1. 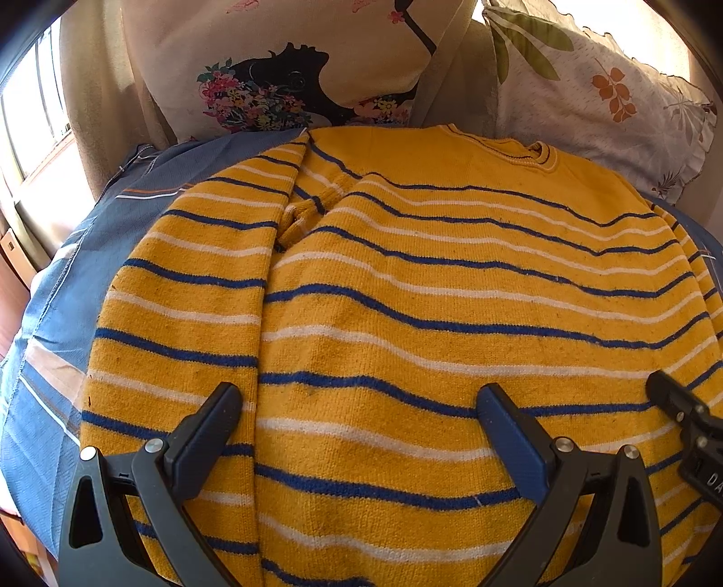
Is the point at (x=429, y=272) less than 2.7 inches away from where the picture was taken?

No

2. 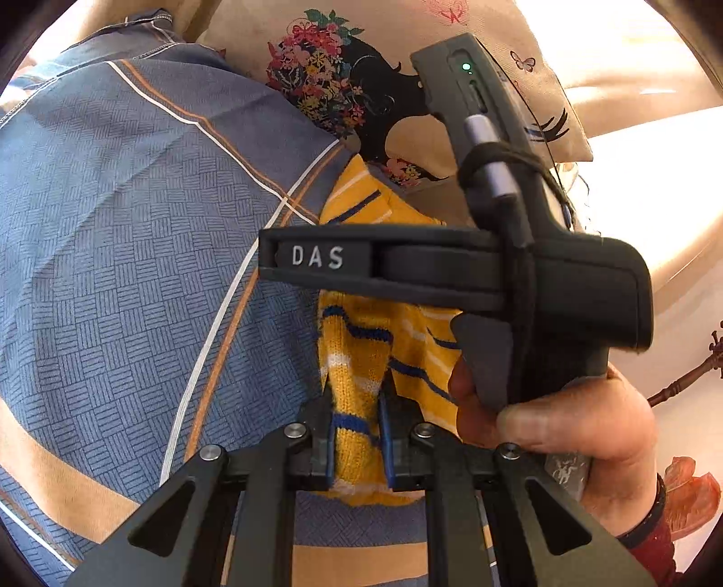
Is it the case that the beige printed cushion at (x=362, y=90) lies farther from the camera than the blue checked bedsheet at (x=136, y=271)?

Yes

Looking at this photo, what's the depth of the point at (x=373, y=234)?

2.8 inches

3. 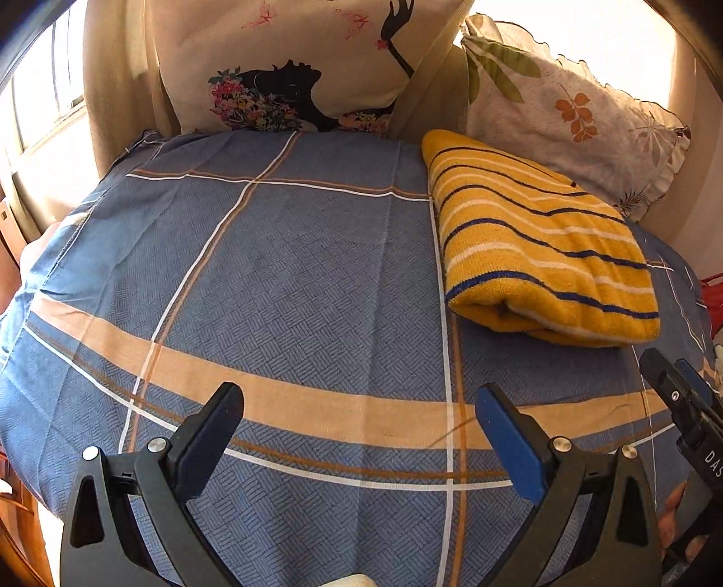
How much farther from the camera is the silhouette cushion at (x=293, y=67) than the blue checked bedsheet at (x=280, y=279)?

1.6 inches

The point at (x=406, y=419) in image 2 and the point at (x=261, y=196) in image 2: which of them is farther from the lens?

The point at (x=261, y=196) in image 2

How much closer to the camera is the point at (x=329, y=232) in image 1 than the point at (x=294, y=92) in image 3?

4.3 inches

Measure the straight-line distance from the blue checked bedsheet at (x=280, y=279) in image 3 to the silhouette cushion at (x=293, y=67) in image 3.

9.8 inches

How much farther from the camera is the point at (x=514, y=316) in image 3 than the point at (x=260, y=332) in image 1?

0.8 inches

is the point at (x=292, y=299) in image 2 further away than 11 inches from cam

No

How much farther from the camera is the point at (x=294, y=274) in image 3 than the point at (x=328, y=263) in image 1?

2.1 inches

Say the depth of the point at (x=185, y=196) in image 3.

9.2 inches

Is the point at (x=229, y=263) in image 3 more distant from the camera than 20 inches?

No

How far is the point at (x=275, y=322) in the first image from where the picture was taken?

4.8 inches

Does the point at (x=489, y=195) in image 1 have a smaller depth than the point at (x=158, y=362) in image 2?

No

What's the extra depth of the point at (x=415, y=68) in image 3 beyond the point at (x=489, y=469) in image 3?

5.0 inches

